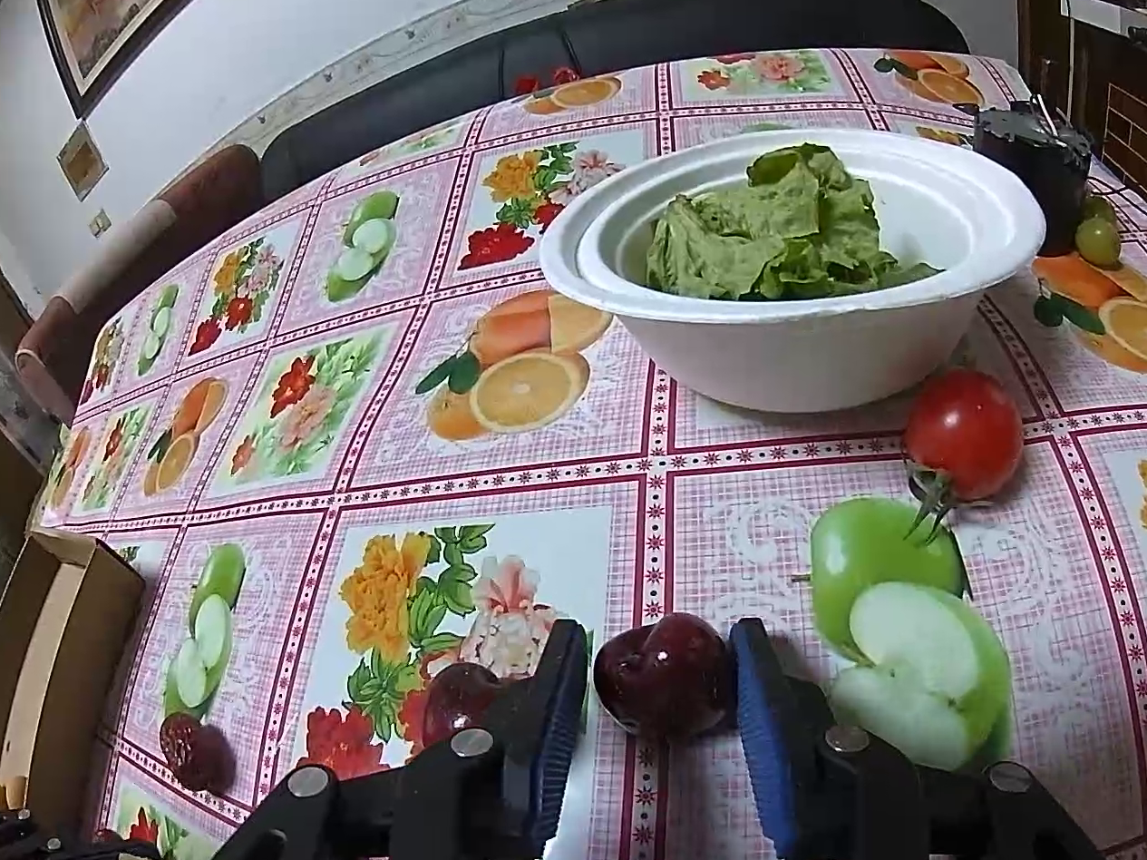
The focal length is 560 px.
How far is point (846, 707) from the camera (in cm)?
11.4
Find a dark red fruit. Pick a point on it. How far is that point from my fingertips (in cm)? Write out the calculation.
Where the fingertips would meet: pixel (658, 646), depth ~ 12.9 cm
Dark red fruit: pixel (666, 677), depth ~ 10.7 cm
Forward = object depth - fingertip depth = 10.7 - 12.9 = -2.2 cm
Right of the fingertips ~ 0.1 cm
Down from the fingertips ~ 0.0 cm
Distance = sqrt(forward**2 + right**2 + down**2) = sqrt((-2.2)**2 + 0.1**2 + 0.0**2) = 2.2 cm
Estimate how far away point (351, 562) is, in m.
0.17
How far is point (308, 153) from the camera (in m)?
1.08
